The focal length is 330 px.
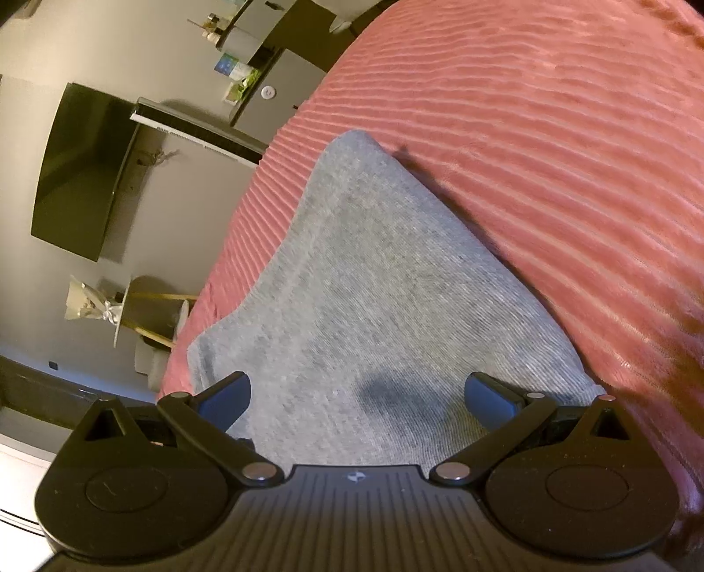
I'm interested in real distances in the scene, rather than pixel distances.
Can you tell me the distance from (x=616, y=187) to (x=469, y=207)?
86mm

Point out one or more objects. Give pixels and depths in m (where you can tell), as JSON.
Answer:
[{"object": "blanket", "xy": [550, 132], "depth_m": 0.138}, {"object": "pants", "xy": [374, 286], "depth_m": 0.180}, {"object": "wall-mounted dark flat screen", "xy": [79, 172]}]

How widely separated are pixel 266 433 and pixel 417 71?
0.32 metres

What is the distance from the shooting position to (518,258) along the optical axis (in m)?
0.14

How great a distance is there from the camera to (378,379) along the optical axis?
6.00 inches

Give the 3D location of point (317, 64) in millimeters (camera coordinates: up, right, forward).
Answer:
(936, -165, 1058)

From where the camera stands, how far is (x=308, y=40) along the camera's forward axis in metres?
0.98

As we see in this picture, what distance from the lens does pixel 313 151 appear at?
0.34 m

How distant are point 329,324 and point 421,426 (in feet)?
0.29

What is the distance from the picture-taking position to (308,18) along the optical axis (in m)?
0.91

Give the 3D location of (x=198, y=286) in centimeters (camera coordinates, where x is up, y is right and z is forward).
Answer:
(8.4, -102.5, 192.9)

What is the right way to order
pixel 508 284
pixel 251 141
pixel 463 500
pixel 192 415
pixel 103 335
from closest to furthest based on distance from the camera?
pixel 463 500, pixel 192 415, pixel 508 284, pixel 251 141, pixel 103 335

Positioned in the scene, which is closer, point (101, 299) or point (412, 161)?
point (412, 161)

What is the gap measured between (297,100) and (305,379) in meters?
1.27

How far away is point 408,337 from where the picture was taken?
0.15m

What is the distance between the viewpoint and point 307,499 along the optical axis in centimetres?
5.0

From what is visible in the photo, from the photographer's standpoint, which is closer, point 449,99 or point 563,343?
point 563,343

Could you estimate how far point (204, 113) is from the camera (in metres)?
1.28
